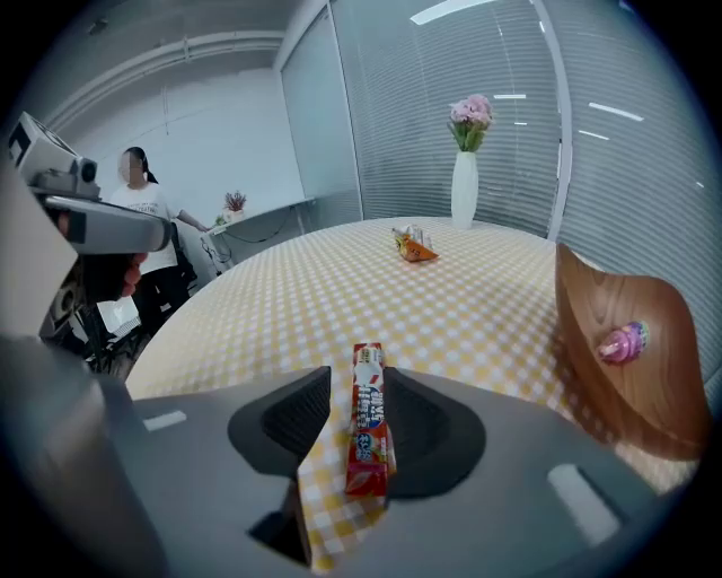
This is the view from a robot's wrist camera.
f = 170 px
Between the surface at x=289, y=357 and the surface at x=289, y=142, the greater distance from the camera belongs to the surface at x=289, y=142.
The distance between the lens and the red candy stick seen at x=370, y=435 is 9.0 centimetres.
Comparing how far the surface at x=328, y=207 and the surface at x=368, y=309 are from the camera, the farther is the surface at x=328, y=207.
Straight-line distance, the red candy stick seen at x=370, y=435 to the surface at x=482, y=177: 81.8 centimetres.
From the camera's viewpoint, the farther of the surface at x=482, y=177 and the surface at x=472, y=201 is the surface at x=482, y=177.
The scene depth at the surface at x=251, y=150 is 132.0 centimetres.
As the crow flies, the surface at x=472, y=201 to the surface at x=289, y=357 is 52.7 centimetres.
